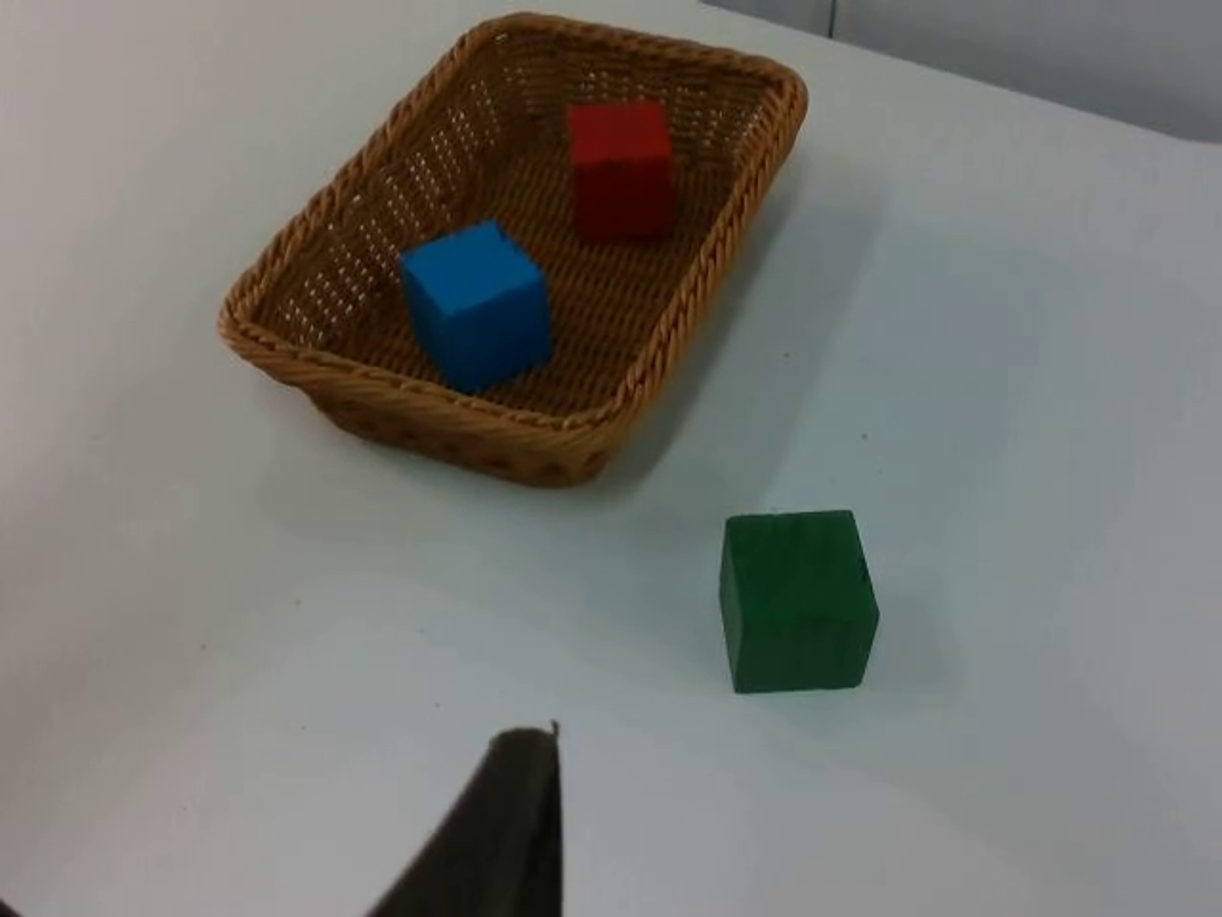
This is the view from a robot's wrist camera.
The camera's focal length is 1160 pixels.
**Question:** Which is the shorter object by length in real life, the blue cube seen at (478, 295) or the woven basket seen at (468, 151)?
a. the blue cube b. the woven basket
**Answer:** a

**Question:** If the robot picked up the blue cube seen at (478, 295), which horizontal direction would it need to carry it to reach the green cube seen at (799, 612)?
a. right b. left
**Answer:** a

**Question:** Is the measured width of the green cube seen at (799, 612) above 3 centimetres?
a. No b. Yes
**Answer:** b

**Question:** If the robot picked up the woven basket seen at (468, 151), would it need to carry it left or right to reach the green cube seen at (799, 612)?
a. right b. left
**Answer:** a

**Question:** Robot gripper fingers open to 2.2 centimetres: is the red cube seen at (621, 153) too wide to fit between them?
a. No b. Yes
**Answer:** b

**Question:** Which way, up or down in the image, would the red cube seen at (621, 153) have to slide to end up at the green cube seen at (799, 612)?
a. up b. down
**Answer:** b

